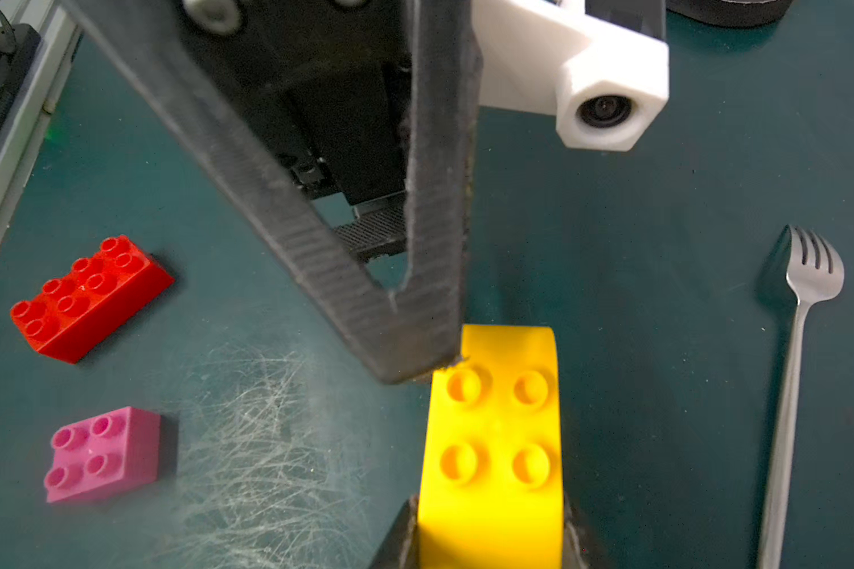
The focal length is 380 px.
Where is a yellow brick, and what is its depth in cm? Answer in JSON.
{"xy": [491, 471], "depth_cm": 8.7}
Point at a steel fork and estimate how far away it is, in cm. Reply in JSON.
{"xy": [814, 272], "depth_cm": 21.5}
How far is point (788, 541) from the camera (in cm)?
17.2
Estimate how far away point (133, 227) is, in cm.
25.3
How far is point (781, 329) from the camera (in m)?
0.22
